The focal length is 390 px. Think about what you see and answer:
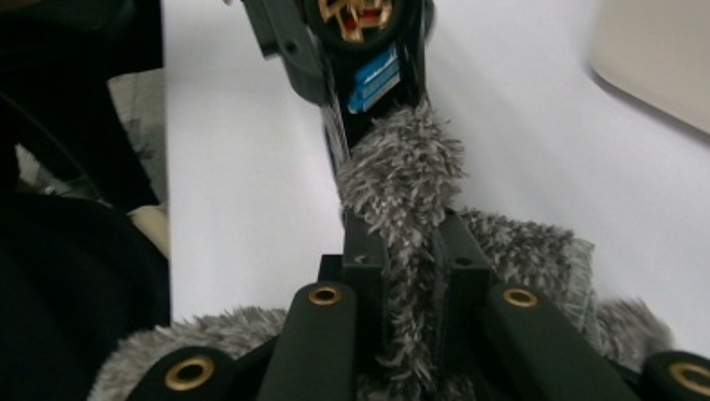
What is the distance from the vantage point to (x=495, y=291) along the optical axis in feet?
0.235

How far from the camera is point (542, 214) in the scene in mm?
191

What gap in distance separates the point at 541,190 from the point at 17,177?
1.349 meters

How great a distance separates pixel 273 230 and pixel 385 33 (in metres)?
0.130

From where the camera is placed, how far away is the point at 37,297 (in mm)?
252

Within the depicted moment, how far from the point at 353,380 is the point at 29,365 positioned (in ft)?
0.881

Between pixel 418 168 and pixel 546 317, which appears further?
pixel 418 168

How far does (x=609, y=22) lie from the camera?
0.207 meters

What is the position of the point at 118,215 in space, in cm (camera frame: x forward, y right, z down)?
(36.0, -21.7, 1.4)

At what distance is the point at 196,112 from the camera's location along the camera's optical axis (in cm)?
28.9

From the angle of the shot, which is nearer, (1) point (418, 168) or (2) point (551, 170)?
(1) point (418, 168)

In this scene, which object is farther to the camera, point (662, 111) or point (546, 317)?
point (662, 111)

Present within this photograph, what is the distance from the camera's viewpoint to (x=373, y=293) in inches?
2.98

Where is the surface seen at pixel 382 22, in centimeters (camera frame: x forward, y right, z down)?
(11.5, 0.8, -5.2)

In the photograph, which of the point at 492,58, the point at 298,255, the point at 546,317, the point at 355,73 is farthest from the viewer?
the point at 492,58

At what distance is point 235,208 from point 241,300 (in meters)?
0.058

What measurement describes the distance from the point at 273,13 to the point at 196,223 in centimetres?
15.0

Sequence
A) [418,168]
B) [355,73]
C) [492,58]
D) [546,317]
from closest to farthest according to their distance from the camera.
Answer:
[546,317] → [418,168] → [355,73] → [492,58]

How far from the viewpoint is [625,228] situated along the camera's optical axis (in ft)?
0.587

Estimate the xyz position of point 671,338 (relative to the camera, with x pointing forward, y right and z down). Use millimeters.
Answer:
(146, 120, 53)

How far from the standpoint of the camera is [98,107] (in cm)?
43.6

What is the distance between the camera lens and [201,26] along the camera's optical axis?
1.207ft

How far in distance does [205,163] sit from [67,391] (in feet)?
0.509
